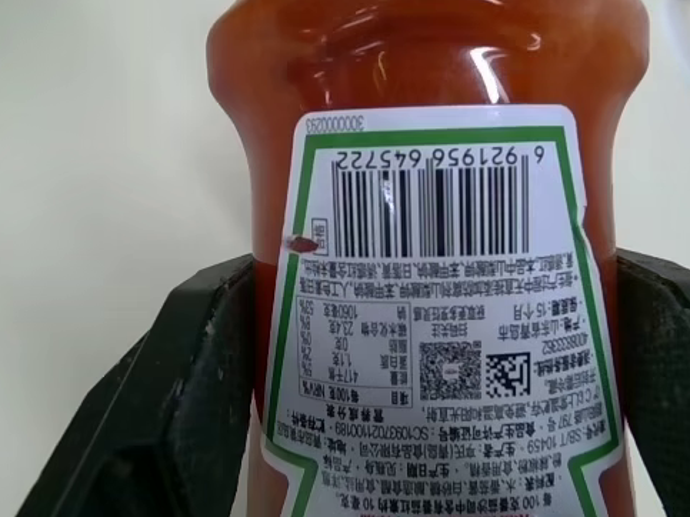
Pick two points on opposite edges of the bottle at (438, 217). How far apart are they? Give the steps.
Physical size ≈ 5.0 cm
Edges: (253, 217), (612, 217)
Apparent size = 612 − 253 = 359 px
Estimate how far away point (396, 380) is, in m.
0.069
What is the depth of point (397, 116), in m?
0.066
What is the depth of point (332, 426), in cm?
7.2
